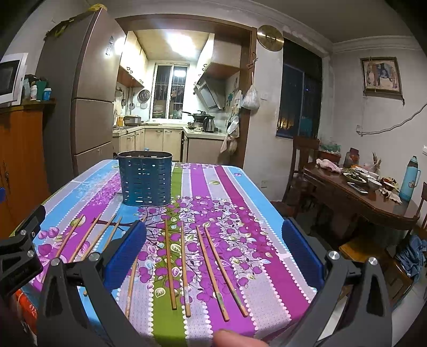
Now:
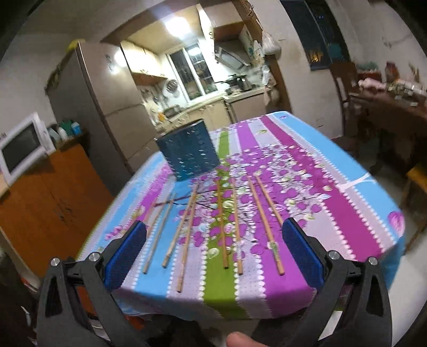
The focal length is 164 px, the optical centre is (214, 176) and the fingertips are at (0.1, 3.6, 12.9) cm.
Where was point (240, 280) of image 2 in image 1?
[188, 321]
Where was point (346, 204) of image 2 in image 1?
[283, 271]
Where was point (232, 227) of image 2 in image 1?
[178, 271]
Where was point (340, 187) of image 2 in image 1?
[280, 256]
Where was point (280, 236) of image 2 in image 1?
[225, 288]
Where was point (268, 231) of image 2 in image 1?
[213, 283]
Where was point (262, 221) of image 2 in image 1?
[208, 273]
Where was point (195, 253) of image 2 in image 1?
[141, 288]
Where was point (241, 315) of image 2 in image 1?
out of view
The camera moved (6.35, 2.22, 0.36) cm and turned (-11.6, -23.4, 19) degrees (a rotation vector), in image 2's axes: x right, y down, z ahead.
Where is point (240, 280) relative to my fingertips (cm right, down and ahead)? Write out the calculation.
Match in image 1: (188, 321)
Lens distortion: large, but it has little effect on this depth
Without the rotation = (188, 321) rotated by (11.6, 23.4, -19) degrees = (295, 268)
Parallax in x = 295 − 240 = 55 px
Pixels from centre = 295 − 214 = 81 px
Depth = (focal length × move right − pixels from centre × move ahead) / parallax = (164 × 6.35 − 81 × 0.36) / 55 = (1041.4 − 29.16) / 55 = 1012.24 / 55 = 18.4 cm
Right of the camera ≈ 3.4 cm
Down from the camera ≈ 13.8 cm
From the fingertips = (right, down, depth) − fingertips = (3.4, 13.8, 18.4) − (0.1, 3.6, 12.9) = (3.3, 10.2, 5.5) cm
Between the fingers? no
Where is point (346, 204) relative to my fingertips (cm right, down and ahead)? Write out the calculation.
Match in image 1: (283, 271)
Lens distortion: too large to triangulate
Depth by eye ≈ 19.7 cm
Right of the camera ≈ 21.1 cm
Down from the camera ≈ 4.5 cm
From the fingertips = (right, down, depth) − fingertips = (21.1, 4.5, 19.7) − (0.1, 3.6, 12.9) = (21.0, 0.9, 6.8) cm
Between the fingers? no
